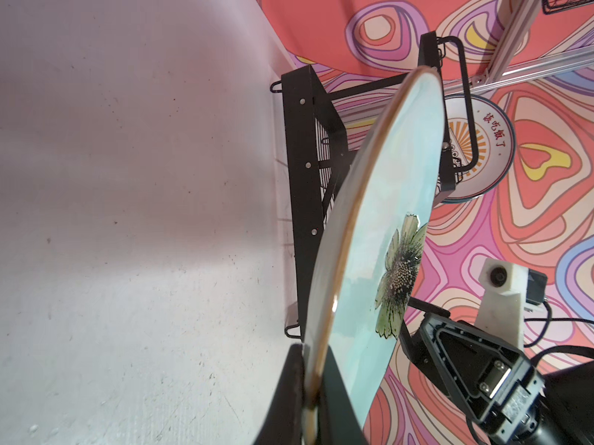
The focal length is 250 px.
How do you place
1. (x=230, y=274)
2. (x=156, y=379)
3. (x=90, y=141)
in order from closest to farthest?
(x=90, y=141) < (x=156, y=379) < (x=230, y=274)

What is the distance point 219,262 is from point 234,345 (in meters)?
0.087

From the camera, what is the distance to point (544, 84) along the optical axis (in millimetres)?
609

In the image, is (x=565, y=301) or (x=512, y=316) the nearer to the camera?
(x=512, y=316)

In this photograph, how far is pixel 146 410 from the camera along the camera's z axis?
0.183 metres

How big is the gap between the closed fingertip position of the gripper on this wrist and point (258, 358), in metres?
0.246

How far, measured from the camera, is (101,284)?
16.4cm

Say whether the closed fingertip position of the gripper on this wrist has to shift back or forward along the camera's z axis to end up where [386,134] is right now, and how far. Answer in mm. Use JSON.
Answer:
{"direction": "back", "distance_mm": 23}

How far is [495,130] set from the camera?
0.462m

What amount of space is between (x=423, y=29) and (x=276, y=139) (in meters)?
0.412

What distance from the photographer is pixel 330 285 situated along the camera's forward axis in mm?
70

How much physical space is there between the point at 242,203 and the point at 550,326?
739 mm

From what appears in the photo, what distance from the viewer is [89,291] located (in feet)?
0.518

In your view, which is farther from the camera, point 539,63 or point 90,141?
point 539,63

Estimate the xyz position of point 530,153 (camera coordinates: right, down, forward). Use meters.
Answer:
(0.592, -0.164, 0.603)

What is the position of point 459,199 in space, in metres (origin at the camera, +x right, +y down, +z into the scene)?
(0.316, -0.041, 0.469)

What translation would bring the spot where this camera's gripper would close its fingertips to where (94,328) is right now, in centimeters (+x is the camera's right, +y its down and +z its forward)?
(-12.8, 1.2, 6.3)

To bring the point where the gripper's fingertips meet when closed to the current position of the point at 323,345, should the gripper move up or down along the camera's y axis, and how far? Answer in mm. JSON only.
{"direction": "up", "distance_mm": 17}

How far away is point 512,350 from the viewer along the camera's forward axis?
0.666 feet

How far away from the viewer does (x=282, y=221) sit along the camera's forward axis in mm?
403

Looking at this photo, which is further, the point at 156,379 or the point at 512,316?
the point at 512,316

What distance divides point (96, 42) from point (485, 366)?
0.375 metres

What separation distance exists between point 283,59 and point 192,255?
0.403 metres

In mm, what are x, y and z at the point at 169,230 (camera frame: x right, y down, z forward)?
(-106, 6, 212)

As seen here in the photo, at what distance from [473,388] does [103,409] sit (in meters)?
0.273

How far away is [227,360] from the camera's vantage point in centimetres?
26.2

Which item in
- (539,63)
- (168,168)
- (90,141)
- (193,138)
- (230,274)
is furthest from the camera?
(539,63)
